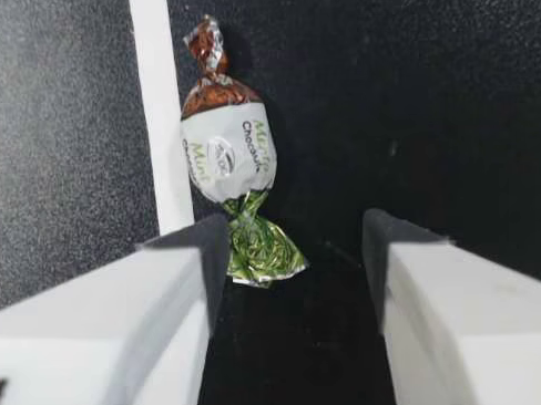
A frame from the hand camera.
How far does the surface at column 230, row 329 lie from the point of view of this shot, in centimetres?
17.2 centimetres
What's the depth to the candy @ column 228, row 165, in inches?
6.1 inches
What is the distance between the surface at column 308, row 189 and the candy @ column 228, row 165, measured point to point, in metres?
0.024 metres
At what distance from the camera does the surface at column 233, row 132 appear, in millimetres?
156 millimetres
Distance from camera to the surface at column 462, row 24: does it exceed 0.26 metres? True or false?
false
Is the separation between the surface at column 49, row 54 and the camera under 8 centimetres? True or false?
false
